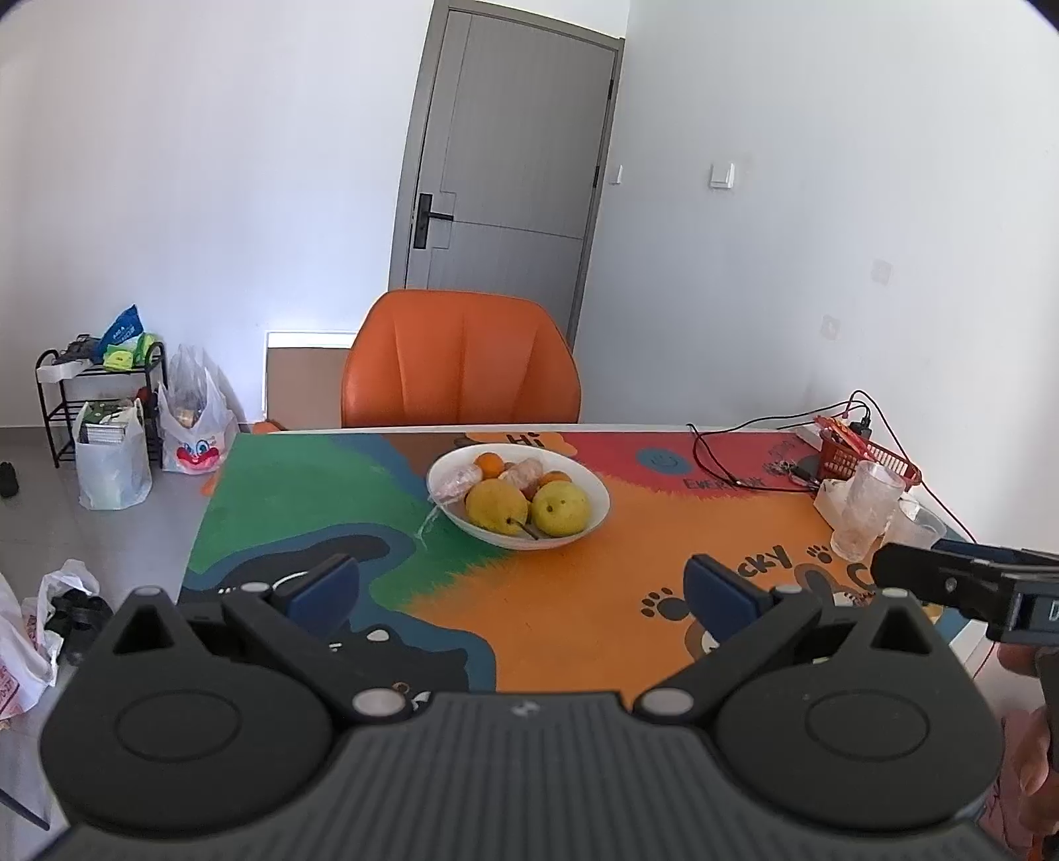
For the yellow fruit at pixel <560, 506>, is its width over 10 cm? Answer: no
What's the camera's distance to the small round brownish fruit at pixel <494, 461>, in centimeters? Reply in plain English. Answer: The distance from the camera to the small round brownish fruit at pixel <494, 461> is 57 cm.
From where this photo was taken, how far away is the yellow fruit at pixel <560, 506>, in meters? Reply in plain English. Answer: The yellow fruit at pixel <560, 506> is at a depth of 0.48 m.
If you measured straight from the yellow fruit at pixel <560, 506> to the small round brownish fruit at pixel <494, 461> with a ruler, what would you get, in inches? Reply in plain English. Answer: The straight-line distance between the yellow fruit at pixel <560, 506> and the small round brownish fruit at pixel <494, 461> is 5 in.
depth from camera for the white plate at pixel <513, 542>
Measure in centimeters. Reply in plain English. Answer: Seen from the camera, the white plate at pixel <513, 542> lies at a depth of 46 cm.
